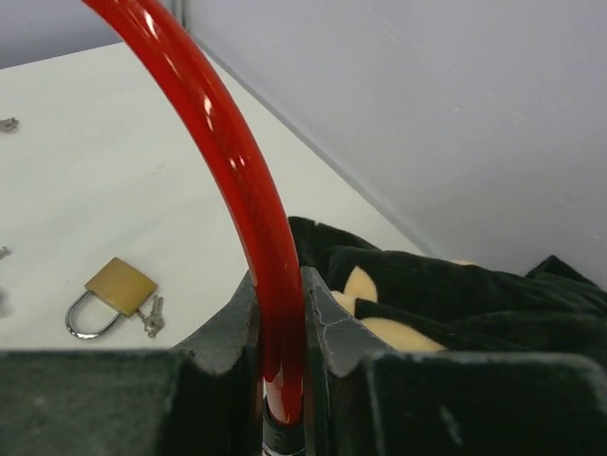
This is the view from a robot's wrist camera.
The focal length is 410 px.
nearest to cam (point (423, 237)|point (92, 230)):
Point (92, 230)
nearest to cam (point (600, 25)|point (219, 35)):
Point (600, 25)
nearest to cam (point (488, 240)|point (344, 172)):
Point (488, 240)
lens-to-point (155, 199) distance:
23.0 inches
Euclidean distance point (488, 240) to point (92, 230):
21.4 inches
Euclidean point (600, 25)–point (423, 237):
13.7 inches
